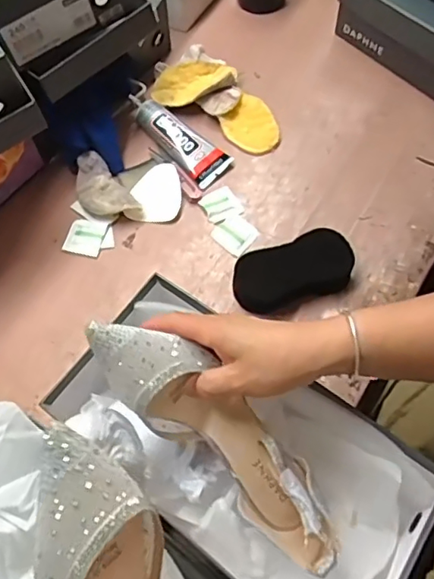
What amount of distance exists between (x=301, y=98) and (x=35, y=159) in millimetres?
365

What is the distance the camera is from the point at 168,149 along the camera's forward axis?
681 mm

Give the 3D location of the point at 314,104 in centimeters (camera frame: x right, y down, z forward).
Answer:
(13.2, -25.5, 73.1)

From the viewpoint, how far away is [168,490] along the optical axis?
0.48m

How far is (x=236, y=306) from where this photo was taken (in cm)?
60.8

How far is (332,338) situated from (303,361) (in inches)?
1.09

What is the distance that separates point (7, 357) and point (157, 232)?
0.709 ft

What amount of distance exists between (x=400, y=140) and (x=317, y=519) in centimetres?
47.3

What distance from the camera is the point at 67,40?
56.8 centimetres

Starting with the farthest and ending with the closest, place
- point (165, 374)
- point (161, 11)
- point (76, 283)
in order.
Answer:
point (161, 11) > point (76, 283) > point (165, 374)

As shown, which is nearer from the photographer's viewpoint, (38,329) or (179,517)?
(179,517)

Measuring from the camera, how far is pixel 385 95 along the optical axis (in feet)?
2.42

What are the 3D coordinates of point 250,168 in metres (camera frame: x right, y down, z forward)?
(0.042, -0.158, 0.691)

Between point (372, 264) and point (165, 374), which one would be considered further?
point (372, 264)

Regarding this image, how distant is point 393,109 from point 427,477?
470mm

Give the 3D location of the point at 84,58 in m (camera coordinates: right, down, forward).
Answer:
(-0.154, -0.268, 0.596)

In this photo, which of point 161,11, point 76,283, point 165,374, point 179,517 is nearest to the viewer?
point 165,374

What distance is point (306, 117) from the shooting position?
0.72 m

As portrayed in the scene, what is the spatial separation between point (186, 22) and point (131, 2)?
0.697 ft

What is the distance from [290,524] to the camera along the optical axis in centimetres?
47.7

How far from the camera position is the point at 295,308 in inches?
23.76

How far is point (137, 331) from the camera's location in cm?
43.7

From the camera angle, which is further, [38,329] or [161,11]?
[161,11]
